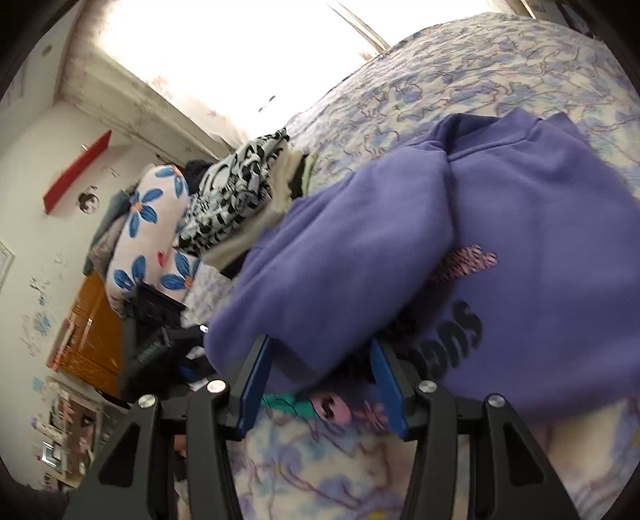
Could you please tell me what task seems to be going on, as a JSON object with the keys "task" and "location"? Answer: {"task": "folding clothes", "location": "bed"}
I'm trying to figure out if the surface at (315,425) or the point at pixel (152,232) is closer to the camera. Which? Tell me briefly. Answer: Pretty sure it's the surface at (315,425).
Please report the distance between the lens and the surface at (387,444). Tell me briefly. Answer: Estimated at 13.6 centimetres.
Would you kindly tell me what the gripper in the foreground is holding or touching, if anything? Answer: The gripper's jaws are open and right by the purple garment, but it isn't clear whether they are touching it.
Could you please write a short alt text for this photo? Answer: Robot grippers reach toward a purple sweatshirt on a floral-patterned bed in a bright bedroom.
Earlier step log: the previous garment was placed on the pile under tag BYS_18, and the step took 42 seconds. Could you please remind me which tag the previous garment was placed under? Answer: Tag BYS_18
